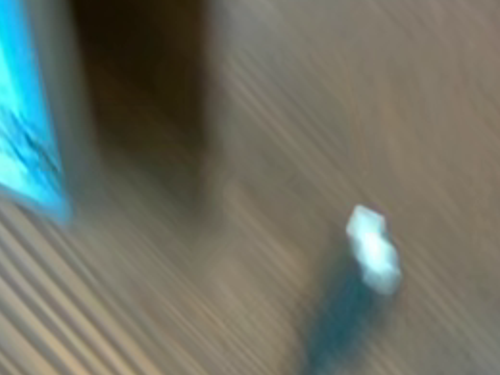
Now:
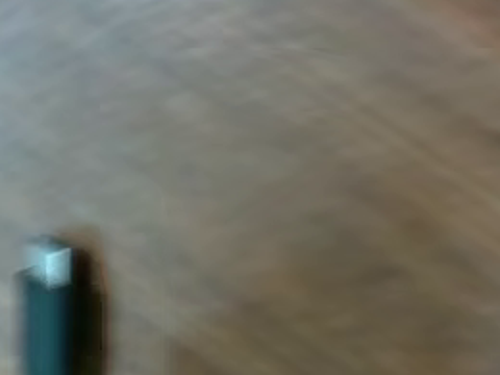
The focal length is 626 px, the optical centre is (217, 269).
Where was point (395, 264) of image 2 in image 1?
out of view
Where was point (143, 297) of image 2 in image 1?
[429, 291]
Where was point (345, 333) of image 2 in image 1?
out of view
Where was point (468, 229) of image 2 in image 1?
out of view
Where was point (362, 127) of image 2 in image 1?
out of view
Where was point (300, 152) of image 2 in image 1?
out of view
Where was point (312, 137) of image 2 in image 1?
out of view
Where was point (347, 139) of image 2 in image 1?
out of view
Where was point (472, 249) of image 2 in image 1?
out of view
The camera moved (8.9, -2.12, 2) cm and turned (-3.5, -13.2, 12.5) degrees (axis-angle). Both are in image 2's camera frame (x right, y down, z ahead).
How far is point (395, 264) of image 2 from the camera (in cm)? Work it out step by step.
Match in image 1: out of view, so can't triangulate
Depth by eye ≈ 8.8 cm
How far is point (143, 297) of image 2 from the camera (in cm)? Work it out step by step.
Match in image 1: (429, 291)
Lens distortion: small
Corrected for the turn = (429, 291) rotated by (3.5, 13.2, -12.5) degrees = (602, 184)
Disparity in x = 602 − 143 = 459 px
Pixels from centre = 602 − 217 = 385 px
Depth = (focal length × move right − pixels from centre × move ahead) / disparity = (626 × 8.9 − 385 × 2) / 459 = (5571.4 − 770) / 459 = 4801.4 / 459 = 10.5 cm
